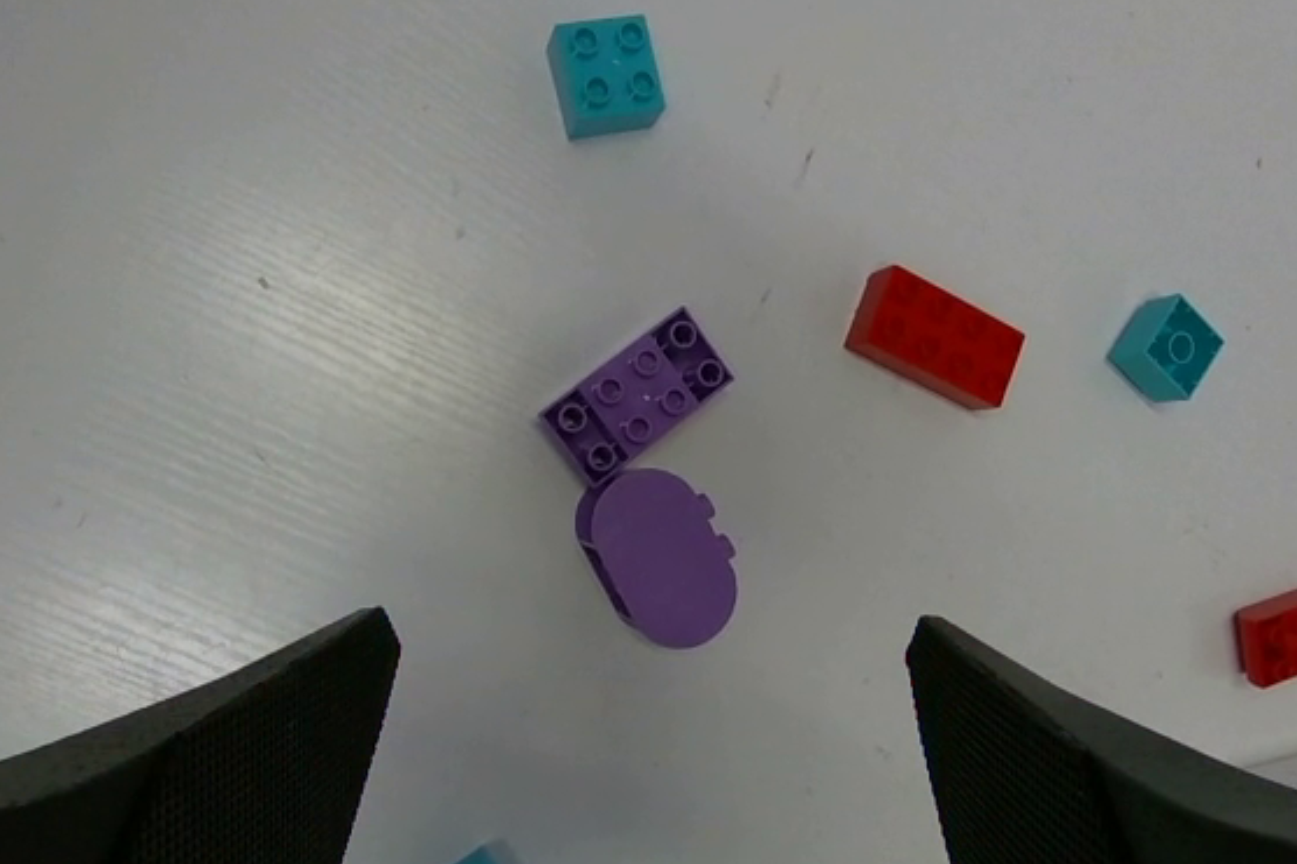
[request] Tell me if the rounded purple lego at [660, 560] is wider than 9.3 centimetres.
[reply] No.
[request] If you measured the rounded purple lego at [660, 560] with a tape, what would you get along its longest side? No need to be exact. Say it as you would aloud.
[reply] Six centimetres.
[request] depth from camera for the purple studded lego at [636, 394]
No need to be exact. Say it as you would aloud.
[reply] Thirty-one centimetres.
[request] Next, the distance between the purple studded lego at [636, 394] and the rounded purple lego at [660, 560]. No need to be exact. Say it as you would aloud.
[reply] Six centimetres.
